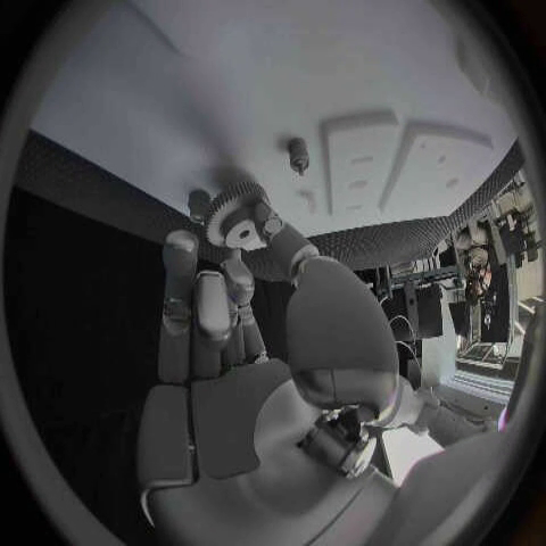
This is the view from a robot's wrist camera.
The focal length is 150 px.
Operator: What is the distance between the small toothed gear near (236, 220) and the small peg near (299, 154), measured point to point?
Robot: 2.4 inches.
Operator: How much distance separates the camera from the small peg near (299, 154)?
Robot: 3.5 inches.
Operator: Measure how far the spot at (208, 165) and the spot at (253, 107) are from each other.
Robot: 2.1 inches.
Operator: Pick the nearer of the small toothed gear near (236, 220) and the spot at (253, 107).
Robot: The spot at (253, 107).
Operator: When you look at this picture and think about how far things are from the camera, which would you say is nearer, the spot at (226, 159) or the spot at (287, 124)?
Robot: The spot at (287, 124).
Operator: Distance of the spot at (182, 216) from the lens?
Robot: 6.9 inches.
